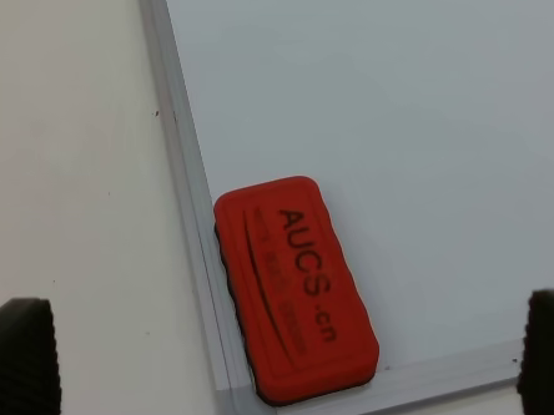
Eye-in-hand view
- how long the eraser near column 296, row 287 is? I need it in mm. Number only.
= 110
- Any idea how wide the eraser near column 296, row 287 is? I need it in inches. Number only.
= 2.3
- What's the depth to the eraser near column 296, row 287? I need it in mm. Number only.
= 358
